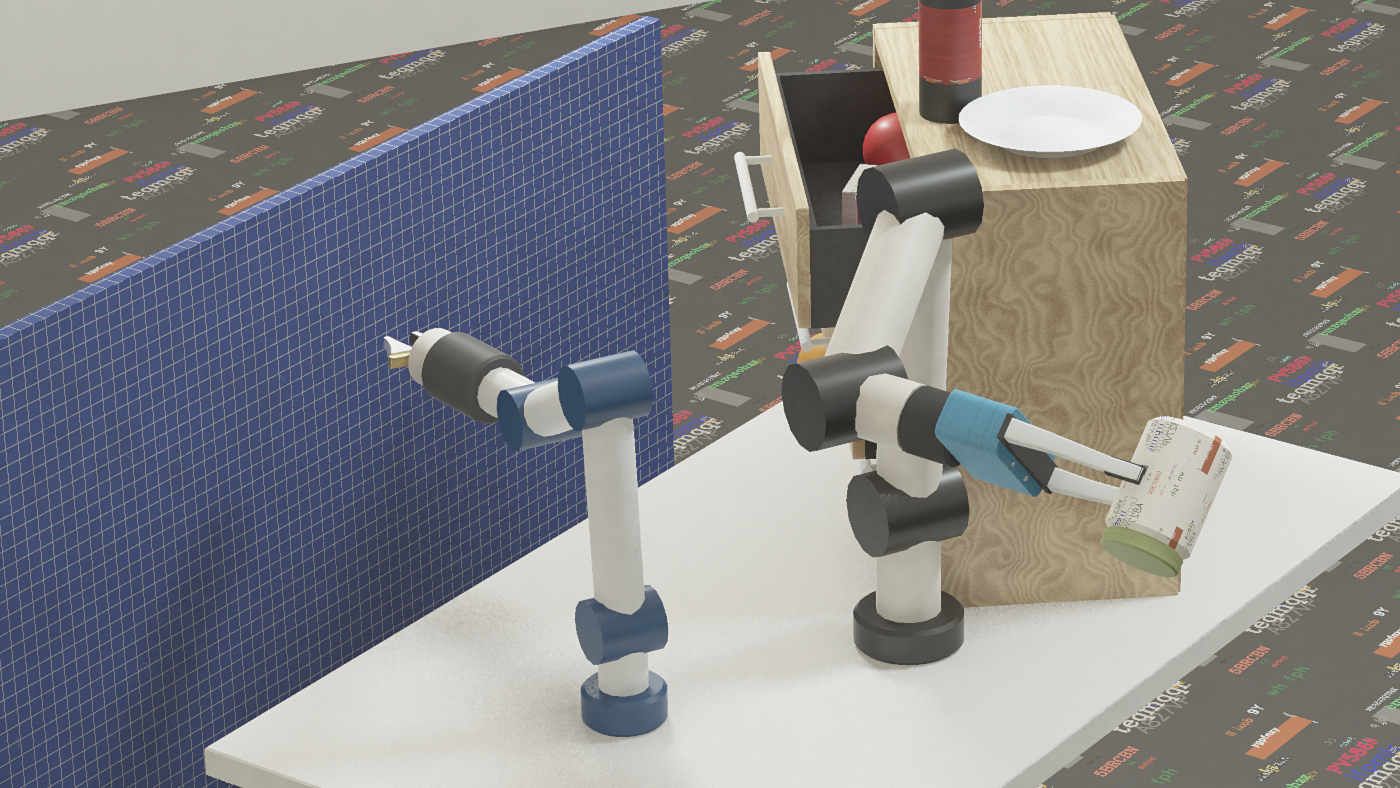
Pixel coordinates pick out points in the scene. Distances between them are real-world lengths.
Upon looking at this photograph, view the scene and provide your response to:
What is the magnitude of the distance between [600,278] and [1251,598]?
96.5 cm

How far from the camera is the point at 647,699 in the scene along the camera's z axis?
172.05 inches

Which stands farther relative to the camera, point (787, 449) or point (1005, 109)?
point (787, 449)

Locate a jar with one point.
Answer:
[1166, 496]

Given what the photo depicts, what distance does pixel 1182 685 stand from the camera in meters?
6.17

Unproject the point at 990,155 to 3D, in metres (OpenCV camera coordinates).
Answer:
(0.271, -0.223, 4.503)

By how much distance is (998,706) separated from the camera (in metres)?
4.41

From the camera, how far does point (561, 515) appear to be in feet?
17.37

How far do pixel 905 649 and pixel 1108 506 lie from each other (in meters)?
0.25

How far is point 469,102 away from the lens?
5.02 meters

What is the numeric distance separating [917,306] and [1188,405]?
272.8 cm

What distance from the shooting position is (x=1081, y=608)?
458.8 cm

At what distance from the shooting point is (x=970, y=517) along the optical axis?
14.951 ft

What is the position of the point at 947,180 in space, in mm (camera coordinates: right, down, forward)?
(220, -190, 4296)

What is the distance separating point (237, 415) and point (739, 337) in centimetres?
247.6

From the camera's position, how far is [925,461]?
14.510ft

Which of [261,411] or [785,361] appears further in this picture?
[785,361]

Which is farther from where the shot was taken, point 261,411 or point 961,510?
point 261,411
